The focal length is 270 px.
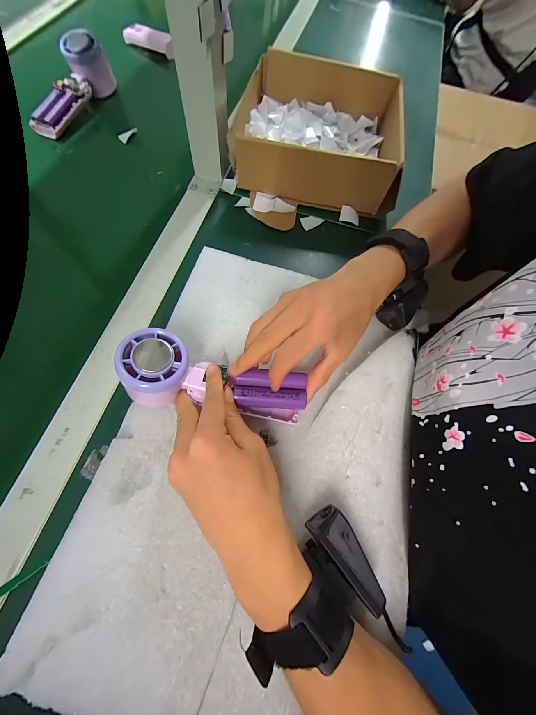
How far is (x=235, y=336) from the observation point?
296 mm

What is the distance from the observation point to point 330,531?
20.4cm

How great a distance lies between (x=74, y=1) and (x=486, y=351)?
909 millimetres

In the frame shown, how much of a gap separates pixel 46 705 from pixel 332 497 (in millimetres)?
239

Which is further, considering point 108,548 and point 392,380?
point 392,380

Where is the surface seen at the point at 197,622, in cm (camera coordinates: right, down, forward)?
(-5.3, 20.0, 20.6)

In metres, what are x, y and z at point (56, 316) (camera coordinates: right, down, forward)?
(-0.601, -0.117, 0.776)

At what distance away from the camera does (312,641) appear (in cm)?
15.8

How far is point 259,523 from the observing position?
0.578 feet

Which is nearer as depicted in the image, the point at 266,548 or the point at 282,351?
the point at 266,548

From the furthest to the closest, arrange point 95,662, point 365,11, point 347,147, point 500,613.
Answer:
1. point 365,11
2. point 347,147
3. point 95,662
4. point 500,613

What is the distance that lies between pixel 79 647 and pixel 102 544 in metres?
0.06

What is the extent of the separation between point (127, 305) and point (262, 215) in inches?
8.34

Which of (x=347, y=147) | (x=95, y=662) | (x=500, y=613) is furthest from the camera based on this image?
(x=347, y=147)

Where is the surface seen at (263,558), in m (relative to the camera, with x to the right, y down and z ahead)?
(-0.003, 0.127, 0.172)

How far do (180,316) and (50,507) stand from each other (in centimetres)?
20.6

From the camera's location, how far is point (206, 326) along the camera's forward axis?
0.973 ft

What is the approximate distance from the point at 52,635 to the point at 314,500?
0.703 ft

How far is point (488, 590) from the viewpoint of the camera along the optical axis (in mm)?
170

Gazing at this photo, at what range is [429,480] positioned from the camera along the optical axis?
0.693 ft

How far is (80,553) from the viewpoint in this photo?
0.21 meters

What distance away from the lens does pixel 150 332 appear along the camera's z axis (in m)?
0.23

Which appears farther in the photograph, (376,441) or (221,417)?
(376,441)
